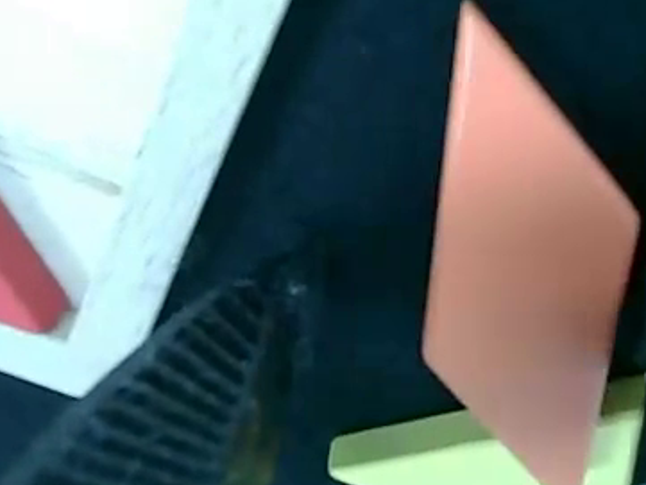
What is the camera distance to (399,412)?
0.142 meters

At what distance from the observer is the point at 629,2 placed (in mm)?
99

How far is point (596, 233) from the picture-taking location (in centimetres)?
10.2

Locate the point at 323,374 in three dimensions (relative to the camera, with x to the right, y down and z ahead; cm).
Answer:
(0.0, 2.2, 13.9)

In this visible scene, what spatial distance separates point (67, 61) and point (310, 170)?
0.119ft

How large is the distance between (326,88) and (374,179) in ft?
0.052

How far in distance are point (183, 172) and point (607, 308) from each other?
0.059 m

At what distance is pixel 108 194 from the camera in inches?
4.78

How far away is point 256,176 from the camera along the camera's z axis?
4.66 inches

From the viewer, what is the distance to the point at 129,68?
110mm

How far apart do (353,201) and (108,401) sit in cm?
4.3

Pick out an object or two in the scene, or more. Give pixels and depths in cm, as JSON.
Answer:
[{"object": "square wooden tray", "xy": [226, 42], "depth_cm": 9.9}, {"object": "orange parallelogram", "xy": [532, 256], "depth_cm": 10.5}, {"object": "pale yellow triangle", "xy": [494, 482], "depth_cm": 14.1}]

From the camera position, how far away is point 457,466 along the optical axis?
139mm

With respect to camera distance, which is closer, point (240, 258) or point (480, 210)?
point (480, 210)

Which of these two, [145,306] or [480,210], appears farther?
[145,306]

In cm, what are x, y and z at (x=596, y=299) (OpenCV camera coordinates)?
(3.6, 0.8, 10.7)

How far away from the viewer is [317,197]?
0.393 feet
